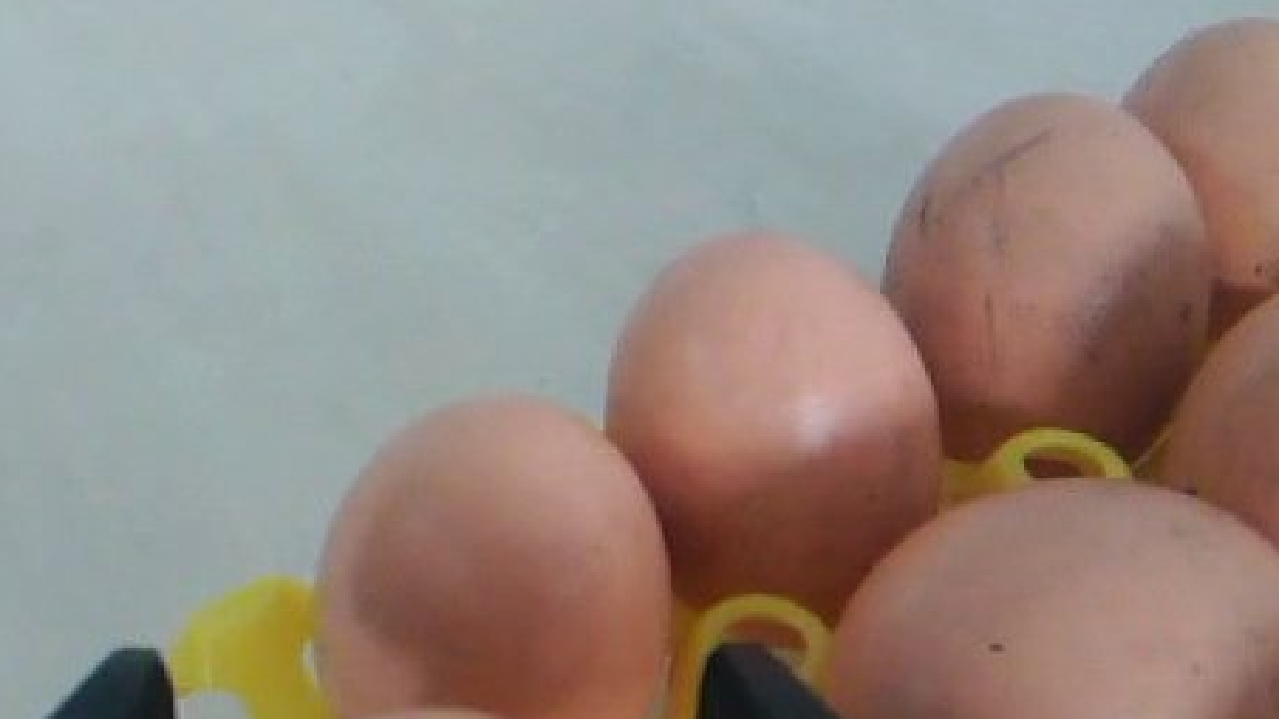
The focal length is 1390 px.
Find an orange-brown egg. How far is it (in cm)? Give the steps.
Pixel: (490, 570)
Opposite edges: (329, 533), (668, 611)
Size in pixels = sqrt((668 - 329)^2 + (611 - 533)^2) = 348 px
Actual size ≈ 4.2 cm
Distance from the camera = focal length * actual size / size in pixels = 1390 * 4.2 / 348 = 16.8 cm
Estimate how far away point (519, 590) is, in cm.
15.3
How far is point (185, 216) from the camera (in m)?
0.341
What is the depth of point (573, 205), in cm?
32.8
